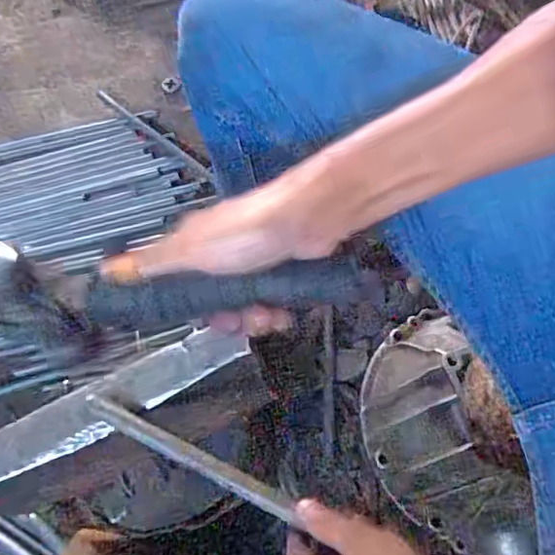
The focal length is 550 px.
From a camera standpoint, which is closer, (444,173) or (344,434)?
(444,173)

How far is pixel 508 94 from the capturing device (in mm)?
306

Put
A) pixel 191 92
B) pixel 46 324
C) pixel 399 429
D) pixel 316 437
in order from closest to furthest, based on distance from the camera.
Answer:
1. pixel 191 92
2. pixel 399 429
3. pixel 316 437
4. pixel 46 324

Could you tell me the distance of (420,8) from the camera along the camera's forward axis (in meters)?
1.126

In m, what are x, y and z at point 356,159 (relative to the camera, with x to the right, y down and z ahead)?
(0.045, -0.068, 0.309)

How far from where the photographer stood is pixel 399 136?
0.310 metres

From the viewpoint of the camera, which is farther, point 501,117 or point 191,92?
point 191,92

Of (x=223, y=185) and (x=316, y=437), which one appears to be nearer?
(x=223, y=185)

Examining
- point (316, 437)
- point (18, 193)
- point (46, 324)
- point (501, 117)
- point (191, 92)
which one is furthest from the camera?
point (18, 193)

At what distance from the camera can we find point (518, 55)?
0.989 ft

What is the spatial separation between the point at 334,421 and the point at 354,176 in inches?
21.18

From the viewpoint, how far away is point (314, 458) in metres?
0.758

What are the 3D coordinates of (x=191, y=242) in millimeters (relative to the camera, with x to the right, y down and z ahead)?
(-48, -20, 310)

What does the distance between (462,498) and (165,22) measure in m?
1.040

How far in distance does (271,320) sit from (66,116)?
0.887m

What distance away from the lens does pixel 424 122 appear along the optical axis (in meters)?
0.310

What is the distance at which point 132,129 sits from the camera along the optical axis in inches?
40.24

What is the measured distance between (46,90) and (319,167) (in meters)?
0.970

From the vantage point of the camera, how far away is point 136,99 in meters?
1.057

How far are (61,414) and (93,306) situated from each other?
17.4 centimetres

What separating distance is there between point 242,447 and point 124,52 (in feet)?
2.690

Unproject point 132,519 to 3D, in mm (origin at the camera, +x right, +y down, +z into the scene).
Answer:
(-145, 243, 593)

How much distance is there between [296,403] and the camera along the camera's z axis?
791 mm
